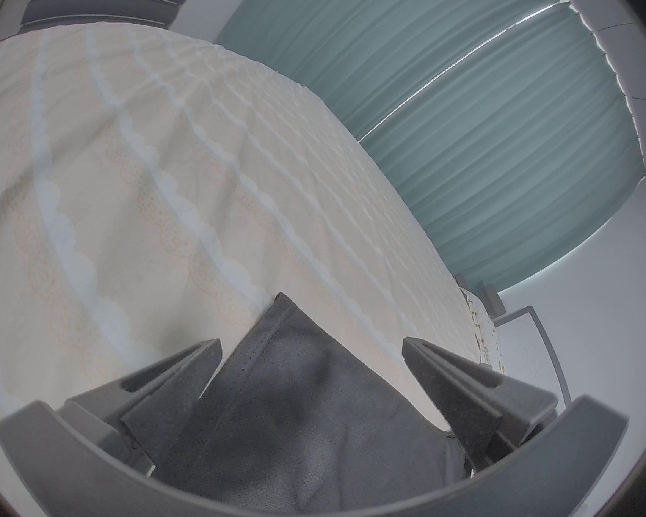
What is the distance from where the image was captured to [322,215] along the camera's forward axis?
255 millimetres

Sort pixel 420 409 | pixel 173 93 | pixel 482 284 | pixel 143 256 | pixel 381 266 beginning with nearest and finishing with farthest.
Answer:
pixel 143 256 < pixel 173 93 < pixel 420 409 < pixel 381 266 < pixel 482 284

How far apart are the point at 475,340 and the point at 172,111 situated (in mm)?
1310

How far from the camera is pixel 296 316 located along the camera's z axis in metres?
0.140

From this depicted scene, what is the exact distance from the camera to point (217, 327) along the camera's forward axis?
103 millimetres

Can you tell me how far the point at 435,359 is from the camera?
73 mm

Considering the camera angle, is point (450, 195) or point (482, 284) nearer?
point (450, 195)

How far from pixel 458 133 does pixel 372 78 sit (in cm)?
66.5

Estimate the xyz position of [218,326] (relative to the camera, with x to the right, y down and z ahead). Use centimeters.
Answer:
(-6.1, 4.1, 10.4)

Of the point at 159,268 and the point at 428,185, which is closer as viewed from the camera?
the point at 159,268

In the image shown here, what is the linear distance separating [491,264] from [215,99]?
197.8 cm

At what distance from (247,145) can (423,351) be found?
0.840 feet

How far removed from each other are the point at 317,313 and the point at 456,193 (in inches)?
58.15

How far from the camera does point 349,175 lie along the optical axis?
17.68 inches

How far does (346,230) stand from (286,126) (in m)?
0.234

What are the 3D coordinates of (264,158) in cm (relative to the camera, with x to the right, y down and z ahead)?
(-7.1, -12.3, 21.8)

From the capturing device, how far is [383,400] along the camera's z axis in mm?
164

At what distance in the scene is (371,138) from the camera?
1.194m

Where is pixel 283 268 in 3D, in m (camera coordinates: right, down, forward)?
(-0.033, 0.009, 0.163)

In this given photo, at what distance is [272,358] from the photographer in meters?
0.113

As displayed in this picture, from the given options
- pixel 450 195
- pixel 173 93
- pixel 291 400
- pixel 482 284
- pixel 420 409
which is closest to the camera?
pixel 291 400

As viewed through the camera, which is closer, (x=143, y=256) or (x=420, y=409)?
(x=143, y=256)

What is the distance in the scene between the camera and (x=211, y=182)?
14.2 cm
